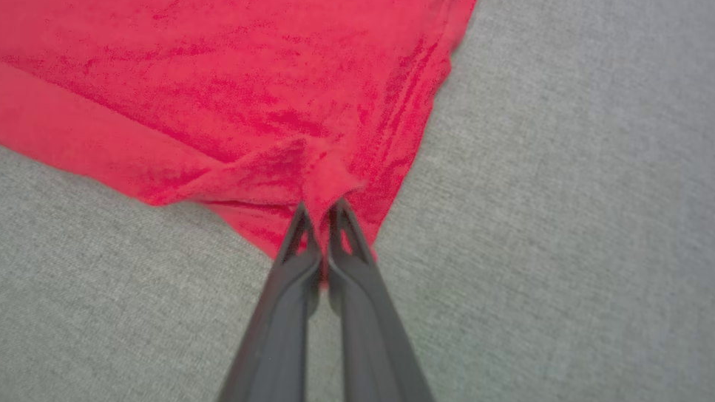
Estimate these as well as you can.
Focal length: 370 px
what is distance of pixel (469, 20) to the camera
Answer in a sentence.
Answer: I'd say 18.4 centimeters.
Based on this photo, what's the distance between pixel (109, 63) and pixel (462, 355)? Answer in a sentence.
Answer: The distance is about 19.6 centimeters.
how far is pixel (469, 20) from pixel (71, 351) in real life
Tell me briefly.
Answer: Roughly 23.0 centimeters in a straight line.
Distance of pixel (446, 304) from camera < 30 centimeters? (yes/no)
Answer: yes
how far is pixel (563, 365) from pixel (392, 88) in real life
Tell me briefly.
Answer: 13.3 centimeters
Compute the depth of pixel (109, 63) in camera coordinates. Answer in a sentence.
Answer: Its depth is about 15.1 centimeters.
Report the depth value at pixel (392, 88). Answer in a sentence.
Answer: Its depth is about 16.5 centimeters.
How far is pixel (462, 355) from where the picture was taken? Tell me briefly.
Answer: Roughly 14.5 centimeters from the viewpoint.
